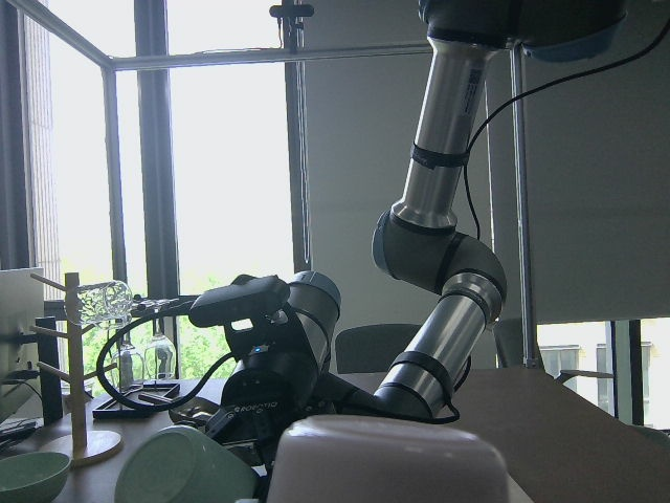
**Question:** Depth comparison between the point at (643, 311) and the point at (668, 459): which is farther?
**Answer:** The point at (643, 311) is more distant.

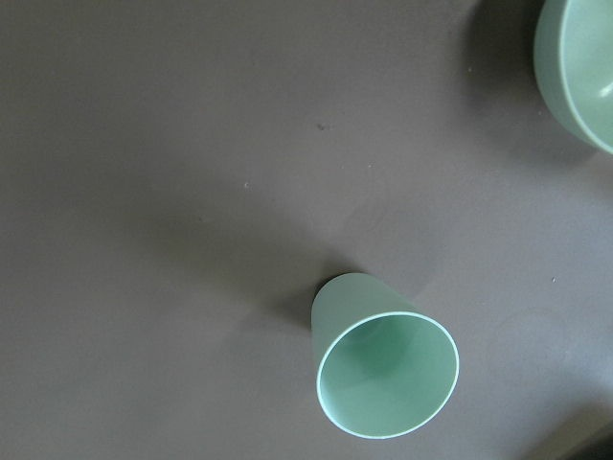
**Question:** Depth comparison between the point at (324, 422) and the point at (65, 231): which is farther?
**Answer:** The point at (324, 422) is more distant.

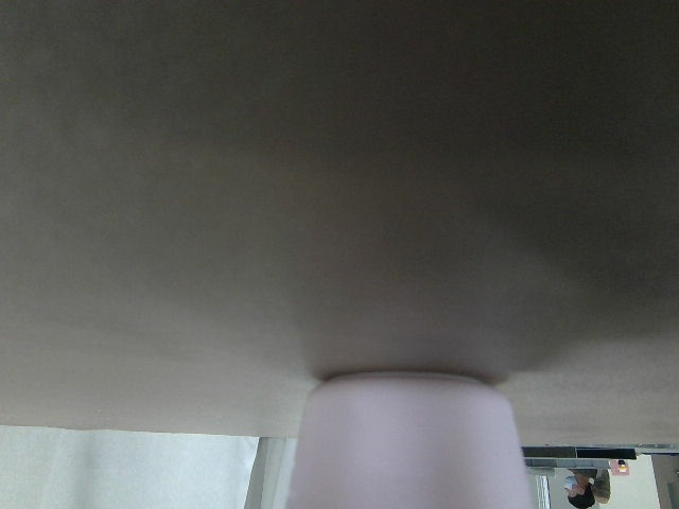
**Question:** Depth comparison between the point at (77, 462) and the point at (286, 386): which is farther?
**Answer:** The point at (77, 462) is more distant.

